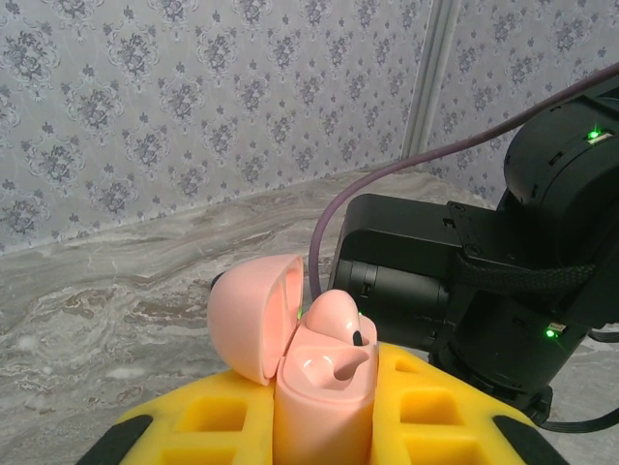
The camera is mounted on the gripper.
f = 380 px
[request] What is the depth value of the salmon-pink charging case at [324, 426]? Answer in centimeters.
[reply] 6.8 centimeters
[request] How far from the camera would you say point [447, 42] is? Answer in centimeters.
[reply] 80.2 centimeters
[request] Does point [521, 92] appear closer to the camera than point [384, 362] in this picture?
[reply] No
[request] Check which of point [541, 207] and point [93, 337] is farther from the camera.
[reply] Point [93, 337]
